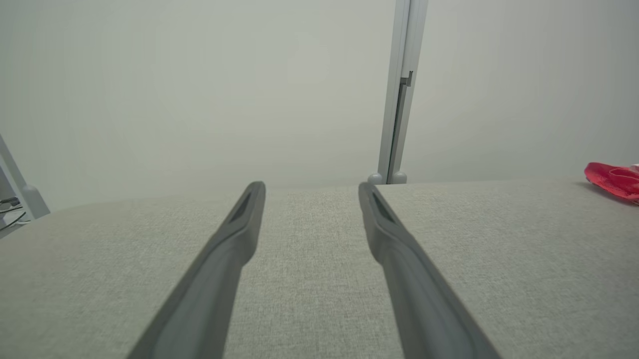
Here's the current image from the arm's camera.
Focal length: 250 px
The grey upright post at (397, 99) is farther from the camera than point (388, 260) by 52.9 centimetres.
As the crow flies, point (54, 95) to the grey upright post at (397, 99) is 81.7 centimetres.
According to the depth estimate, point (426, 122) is 62.9 centimetres from the camera.
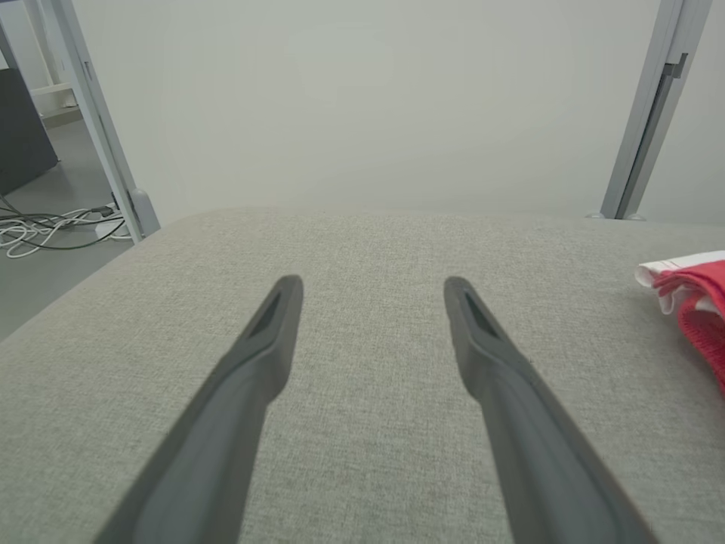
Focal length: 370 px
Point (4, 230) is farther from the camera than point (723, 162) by 78.4 centimetres.
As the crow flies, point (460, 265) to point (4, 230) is 169.9 centimetres.
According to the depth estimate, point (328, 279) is 30.1 centimetres from the camera.
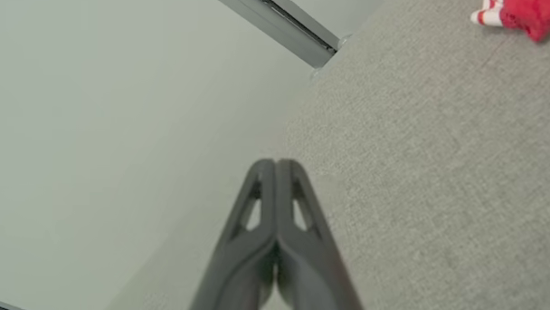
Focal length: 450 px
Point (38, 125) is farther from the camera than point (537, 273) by 64.1 centimetres.
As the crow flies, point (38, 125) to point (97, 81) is 15.5 centimetres.
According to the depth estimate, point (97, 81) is 75.2 centimetres from the camera.
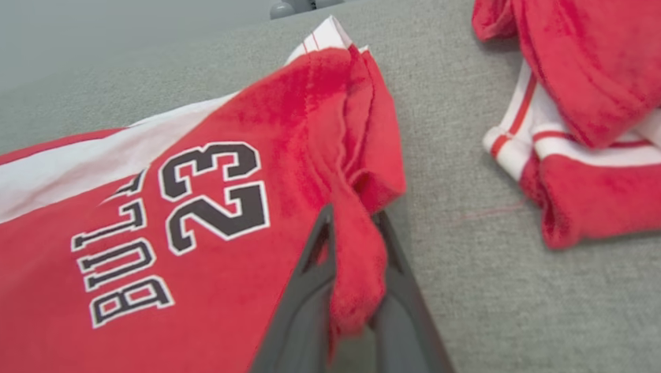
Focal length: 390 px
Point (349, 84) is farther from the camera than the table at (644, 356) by 6.5 centimetres.
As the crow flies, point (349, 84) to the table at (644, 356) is 13.2 centimetres.
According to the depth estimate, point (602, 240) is 11.3 centimetres from the camera.
